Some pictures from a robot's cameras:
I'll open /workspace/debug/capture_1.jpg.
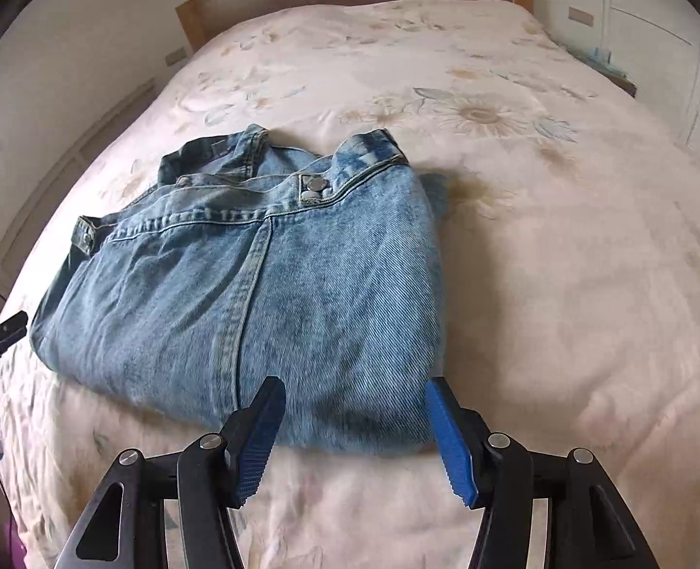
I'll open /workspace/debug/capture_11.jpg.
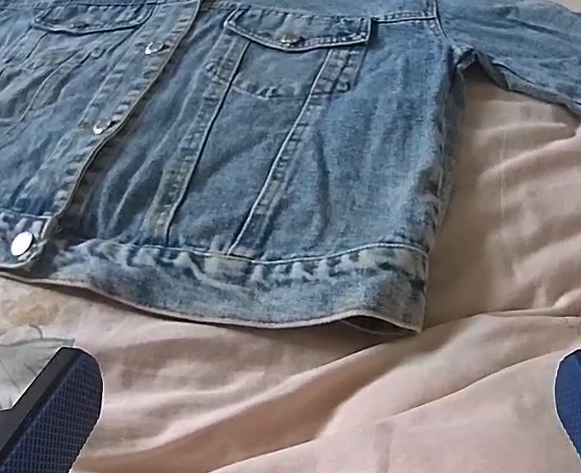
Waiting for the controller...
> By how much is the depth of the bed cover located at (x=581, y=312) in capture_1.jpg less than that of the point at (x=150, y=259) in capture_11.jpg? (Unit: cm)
14.8 cm
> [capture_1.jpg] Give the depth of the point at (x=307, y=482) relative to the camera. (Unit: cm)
13.9 cm
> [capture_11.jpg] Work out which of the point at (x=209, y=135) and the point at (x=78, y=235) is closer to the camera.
the point at (x=78, y=235)
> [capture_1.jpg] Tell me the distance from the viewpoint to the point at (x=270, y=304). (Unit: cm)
16.9 cm
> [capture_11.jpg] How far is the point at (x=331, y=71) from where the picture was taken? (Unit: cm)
43.7 cm
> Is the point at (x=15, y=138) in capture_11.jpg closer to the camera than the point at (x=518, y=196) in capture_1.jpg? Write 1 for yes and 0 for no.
0
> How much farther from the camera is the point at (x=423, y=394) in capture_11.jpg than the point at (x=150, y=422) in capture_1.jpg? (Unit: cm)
7.6 cm
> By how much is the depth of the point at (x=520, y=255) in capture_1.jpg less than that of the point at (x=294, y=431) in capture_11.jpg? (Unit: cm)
5.6 cm
